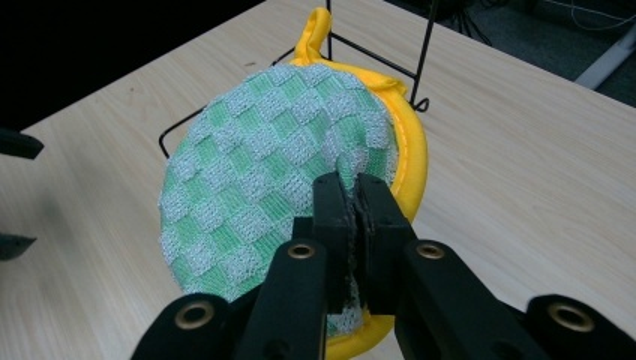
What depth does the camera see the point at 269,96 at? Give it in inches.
~4.8 inches
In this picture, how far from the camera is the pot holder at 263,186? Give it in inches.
~4.2 inches
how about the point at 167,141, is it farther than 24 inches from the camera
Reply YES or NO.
NO
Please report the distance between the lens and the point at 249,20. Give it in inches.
~18.5 inches
